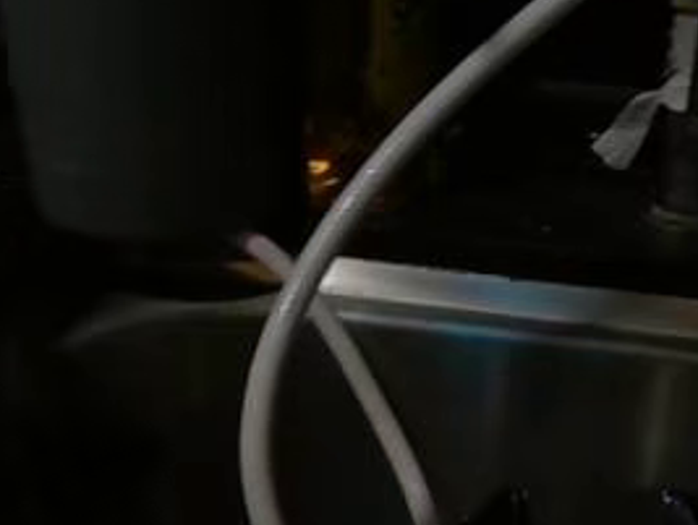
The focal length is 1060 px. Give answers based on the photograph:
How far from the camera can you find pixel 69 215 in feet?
1.549

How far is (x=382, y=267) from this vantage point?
47.5 cm

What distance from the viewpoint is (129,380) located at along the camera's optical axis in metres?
0.463

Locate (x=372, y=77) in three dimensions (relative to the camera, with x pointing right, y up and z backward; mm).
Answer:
(12, 81, -474)

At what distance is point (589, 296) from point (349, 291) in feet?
0.346

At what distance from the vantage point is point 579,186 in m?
0.517

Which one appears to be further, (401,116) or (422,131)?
(401,116)

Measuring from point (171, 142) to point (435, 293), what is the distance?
0.411ft

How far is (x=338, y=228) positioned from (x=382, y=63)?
129mm

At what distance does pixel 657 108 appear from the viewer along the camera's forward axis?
449 mm

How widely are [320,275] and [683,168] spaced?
0.185m

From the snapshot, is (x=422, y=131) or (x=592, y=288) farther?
(x=592, y=288)

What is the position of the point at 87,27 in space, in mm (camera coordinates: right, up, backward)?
(-98, 89, -431)

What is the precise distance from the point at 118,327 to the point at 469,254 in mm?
153

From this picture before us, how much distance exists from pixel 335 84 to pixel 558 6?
0.479ft

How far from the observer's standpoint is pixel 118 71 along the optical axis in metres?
0.437

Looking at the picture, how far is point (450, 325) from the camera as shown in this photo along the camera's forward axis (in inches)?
17.84

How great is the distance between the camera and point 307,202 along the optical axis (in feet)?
1.642

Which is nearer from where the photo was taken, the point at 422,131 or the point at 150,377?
the point at 422,131

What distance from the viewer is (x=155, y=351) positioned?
46.7 cm

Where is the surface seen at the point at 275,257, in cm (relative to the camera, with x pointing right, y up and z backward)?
(-3.1, 0.2, -47.7)
